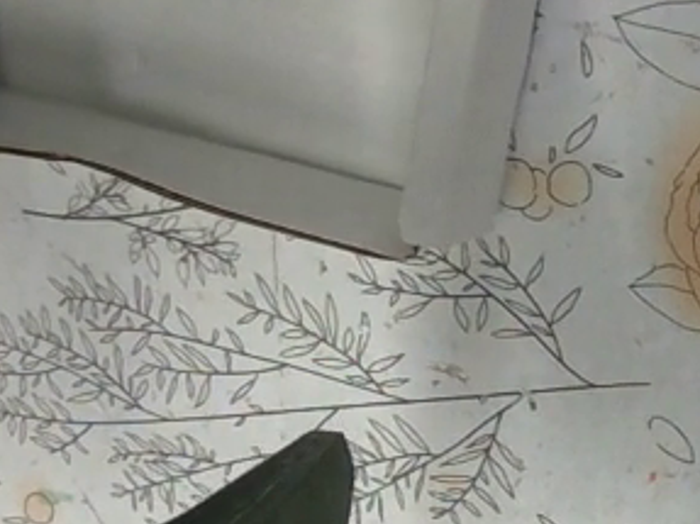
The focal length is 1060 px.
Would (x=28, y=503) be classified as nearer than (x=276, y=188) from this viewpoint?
No

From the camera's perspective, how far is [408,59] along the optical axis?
19.6 centimetres

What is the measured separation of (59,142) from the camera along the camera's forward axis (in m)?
0.232

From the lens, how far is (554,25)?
183 mm

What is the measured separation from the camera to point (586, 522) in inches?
7.63

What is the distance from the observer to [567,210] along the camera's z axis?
0.187 m

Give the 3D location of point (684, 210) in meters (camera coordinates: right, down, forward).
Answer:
(0.058, -0.009, 0.176)

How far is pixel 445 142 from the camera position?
169mm

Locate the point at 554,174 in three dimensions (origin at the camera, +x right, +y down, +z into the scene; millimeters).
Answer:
(37, -16, 187)

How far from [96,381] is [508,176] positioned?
0.107 metres

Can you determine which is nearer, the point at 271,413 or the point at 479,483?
the point at 479,483

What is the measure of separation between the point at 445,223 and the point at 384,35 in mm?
43

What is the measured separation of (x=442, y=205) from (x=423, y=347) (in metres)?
0.041

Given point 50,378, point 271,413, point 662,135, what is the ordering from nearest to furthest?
point 662,135 → point 271,413 → point 50,378

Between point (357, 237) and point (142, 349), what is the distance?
0.068m

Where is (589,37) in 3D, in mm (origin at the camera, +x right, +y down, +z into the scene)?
(41, -39, 180)

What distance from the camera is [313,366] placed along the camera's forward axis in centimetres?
21.7

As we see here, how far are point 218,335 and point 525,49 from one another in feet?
0.291

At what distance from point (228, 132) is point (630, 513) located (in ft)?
0.352

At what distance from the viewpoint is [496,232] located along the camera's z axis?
0.194m

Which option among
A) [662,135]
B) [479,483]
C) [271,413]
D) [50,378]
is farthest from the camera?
[50,378]

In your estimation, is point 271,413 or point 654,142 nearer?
point 654,142

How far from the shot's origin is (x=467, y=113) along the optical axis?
0.553 ft
